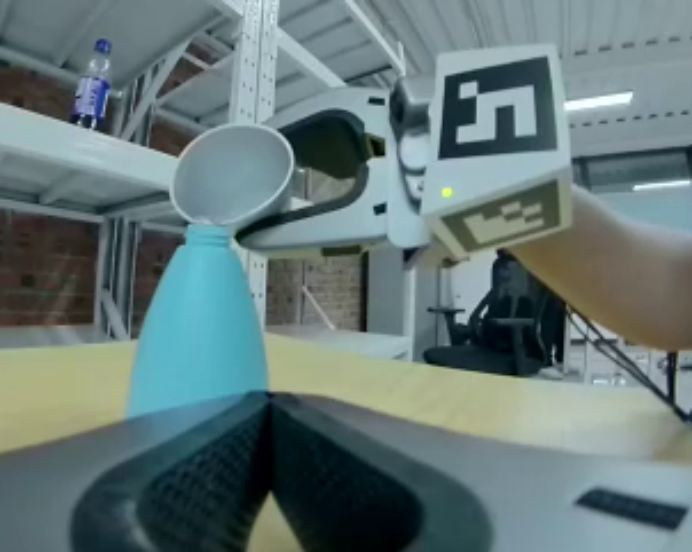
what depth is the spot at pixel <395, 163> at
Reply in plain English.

Measured from the camera, the spot at pixel <395, 163> is 19.2 cm away.

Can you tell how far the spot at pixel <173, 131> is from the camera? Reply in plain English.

In camera coordinates, the spot at pixel <173, 131> has a depth of 112.7 cm.

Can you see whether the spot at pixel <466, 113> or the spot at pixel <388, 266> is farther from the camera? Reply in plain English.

In this photo, of the spot at pixel <466, 113> and the spot at pixel <388, 266>, the more distant one is the spot at pixel <388, 266>.

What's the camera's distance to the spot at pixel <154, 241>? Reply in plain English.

Seen from the camera, the spot at pixel <154, 241> lies at a depth of 109.5 cm.

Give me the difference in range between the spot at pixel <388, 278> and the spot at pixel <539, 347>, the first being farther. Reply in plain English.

Compared with the spot at pixel <539, 347>, the spot at pixel <388, 278> is farther from the lens by 58.1 cm.

